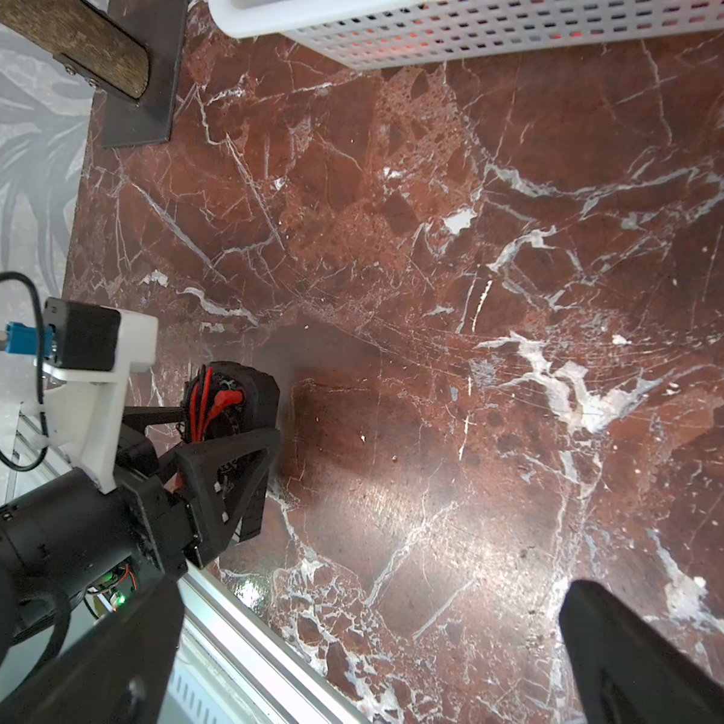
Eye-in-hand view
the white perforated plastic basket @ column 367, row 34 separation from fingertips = 10.8 in
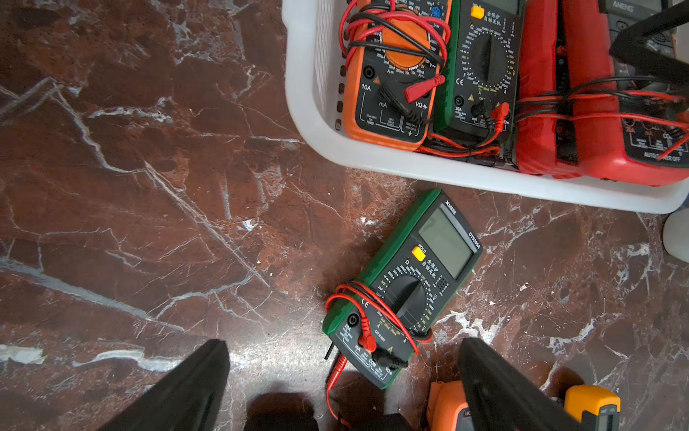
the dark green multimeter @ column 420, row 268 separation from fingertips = 5.8 in
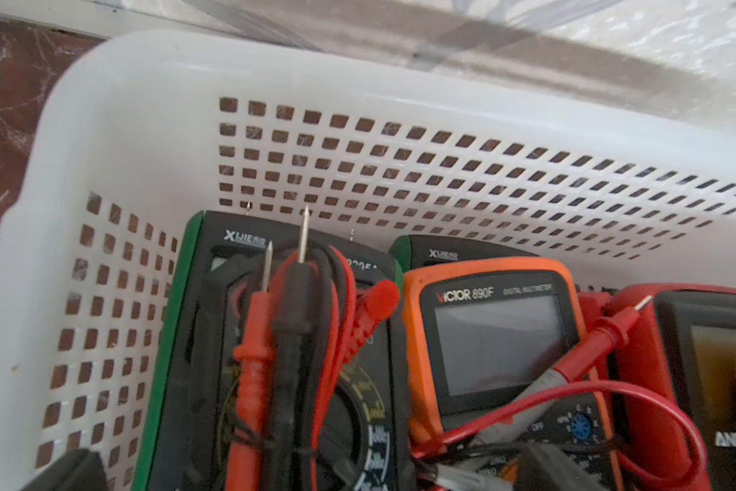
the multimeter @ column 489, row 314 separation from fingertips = 4.4 in
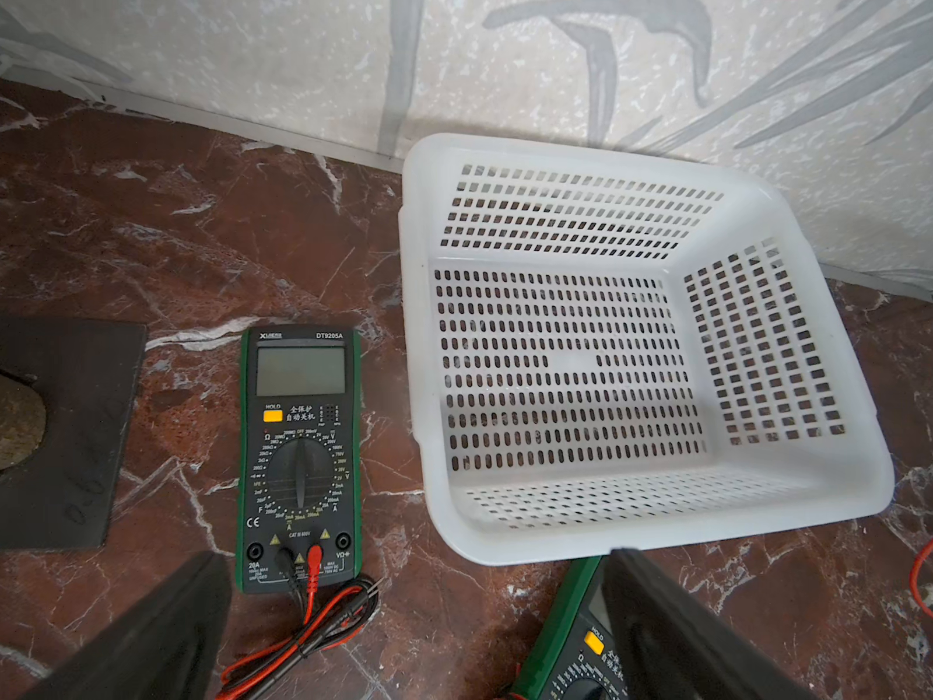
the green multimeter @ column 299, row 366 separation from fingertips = 8.6 in
